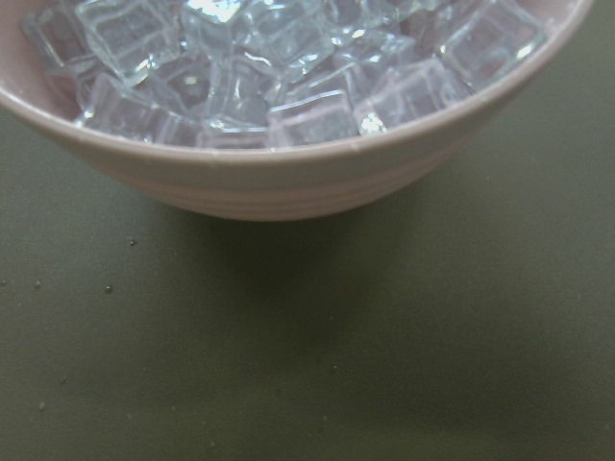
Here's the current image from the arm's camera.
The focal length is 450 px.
Of pixel (504, 164) and pixel (86, 322), the one farther from the camera is pixel (504, 164).
Measured point to point, pixel (504, 164) and pixel (548, 86) are 0.055 m apart.
Relative to the camera, pixel (548, 86) sits at a depth of 0.223 m.
